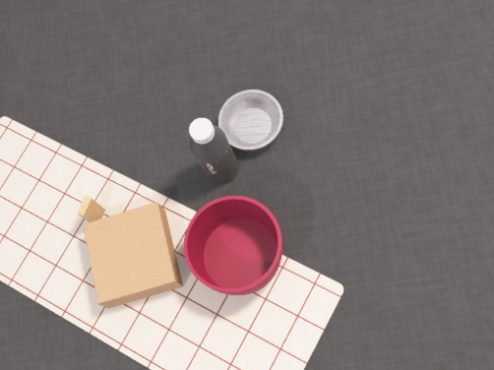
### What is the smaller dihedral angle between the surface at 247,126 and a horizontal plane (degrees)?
0°

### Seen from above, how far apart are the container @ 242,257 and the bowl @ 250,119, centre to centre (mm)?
194 mm

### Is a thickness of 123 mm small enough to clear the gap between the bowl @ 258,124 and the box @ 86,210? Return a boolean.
true

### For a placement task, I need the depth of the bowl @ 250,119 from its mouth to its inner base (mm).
22 mm

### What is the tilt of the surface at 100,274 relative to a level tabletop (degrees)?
0°

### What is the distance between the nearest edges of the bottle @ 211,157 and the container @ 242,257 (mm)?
45 mm

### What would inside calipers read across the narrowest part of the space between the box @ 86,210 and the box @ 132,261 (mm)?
6 mm

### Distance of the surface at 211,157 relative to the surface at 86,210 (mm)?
195 mm

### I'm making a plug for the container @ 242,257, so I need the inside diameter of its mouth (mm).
118 mm

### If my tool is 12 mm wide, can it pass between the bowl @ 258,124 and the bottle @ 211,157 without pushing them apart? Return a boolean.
false

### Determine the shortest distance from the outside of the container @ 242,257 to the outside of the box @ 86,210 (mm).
151 mm

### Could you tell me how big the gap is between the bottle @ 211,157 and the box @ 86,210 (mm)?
156 mm

